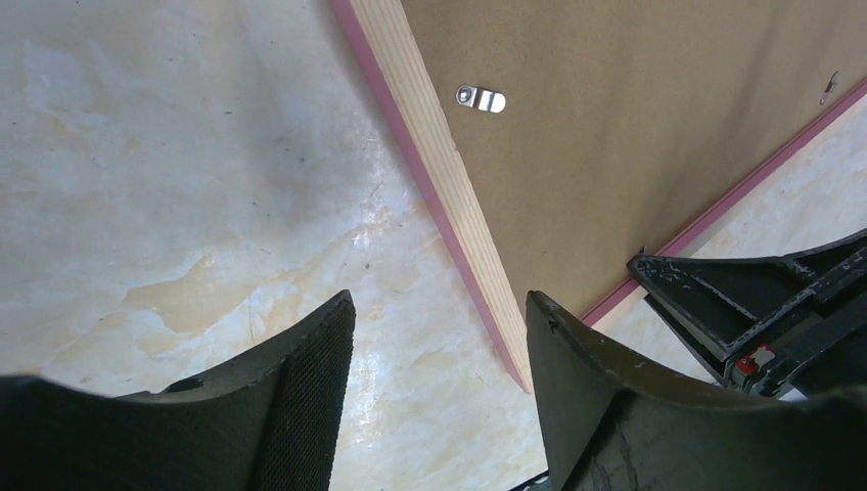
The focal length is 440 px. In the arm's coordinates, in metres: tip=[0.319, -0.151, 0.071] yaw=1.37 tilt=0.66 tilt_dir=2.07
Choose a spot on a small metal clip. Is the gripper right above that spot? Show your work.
Small metal clip: at (476, 97)
Going straight down, the gripper lands at: (374, 239)
Gap right in the image ~ 0.047 m
Gap up in the image ~ 0.056 m
Image right, in the arm's axes = (cos(yaw), sin(yaw)) = (cos(1.37), sin(1.37)) = (0.199, 0.980)
Image up, in the arm's axes = (-sin(yaw), cos(yaw)) = (-0.980, 0.199)
Move = gap right * image right + gap up * image up = 0.047 * (0.199, 0.980) + 0.056 * (-0.980, 0.199) = (-0.046, 0.057) m
Goal = tip + move = (0.319, -0.151) + (-0.046, 0.057) = (0.273, -0.094) m
Length of the move = sqrt((-0.046)**2 + 0.057**2) = 0.073 m
Lined up (within 0.02 m)? 0.073 >= 0.02, so no
